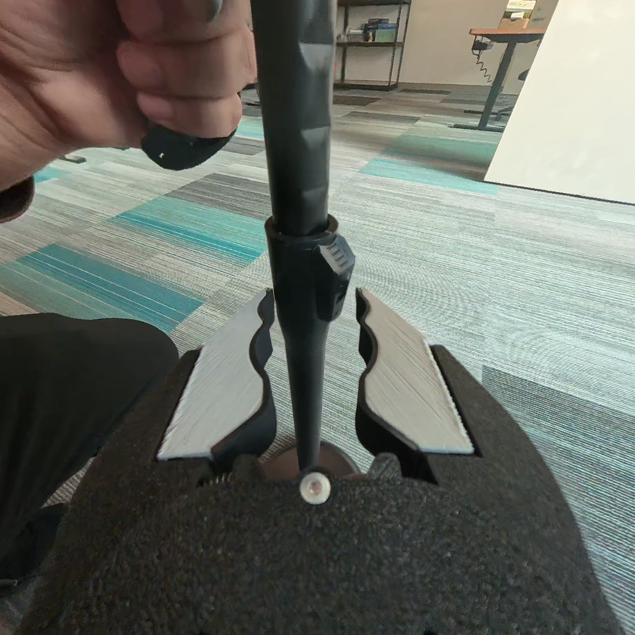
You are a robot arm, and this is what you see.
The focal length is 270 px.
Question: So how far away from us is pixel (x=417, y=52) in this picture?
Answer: 4987 millimetres

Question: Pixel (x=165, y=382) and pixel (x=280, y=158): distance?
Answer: 84 millimetres

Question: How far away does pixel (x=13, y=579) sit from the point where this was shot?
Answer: 462 millimetres

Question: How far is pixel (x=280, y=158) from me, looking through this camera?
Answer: 95 millimetres

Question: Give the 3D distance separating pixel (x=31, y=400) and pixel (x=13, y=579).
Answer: 490 millimetres

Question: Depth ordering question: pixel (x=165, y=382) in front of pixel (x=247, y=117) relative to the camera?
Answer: Yes

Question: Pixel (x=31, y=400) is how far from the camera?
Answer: 261 millimetres

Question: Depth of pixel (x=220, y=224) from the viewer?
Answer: 1377 millimetres

